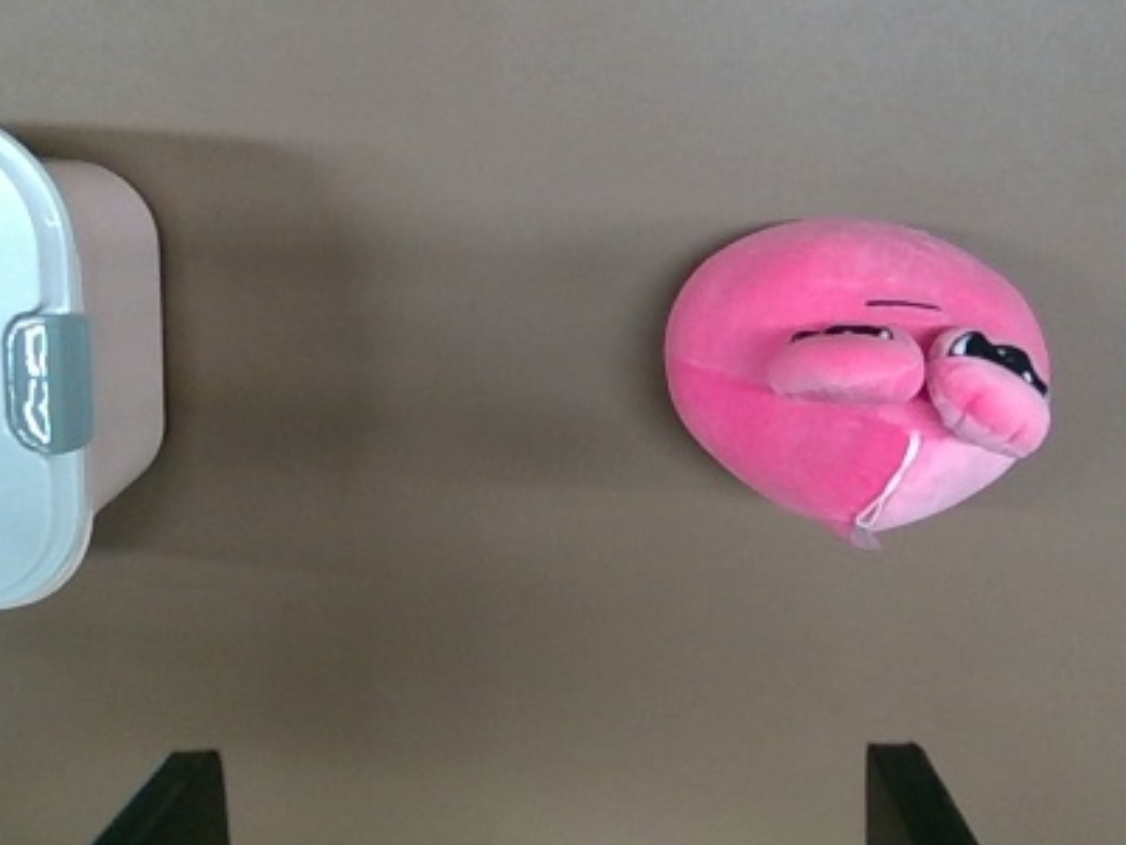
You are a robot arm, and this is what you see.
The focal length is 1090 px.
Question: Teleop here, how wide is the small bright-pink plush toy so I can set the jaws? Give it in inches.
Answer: 6.5 in

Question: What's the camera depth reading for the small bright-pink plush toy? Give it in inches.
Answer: 16.6 in

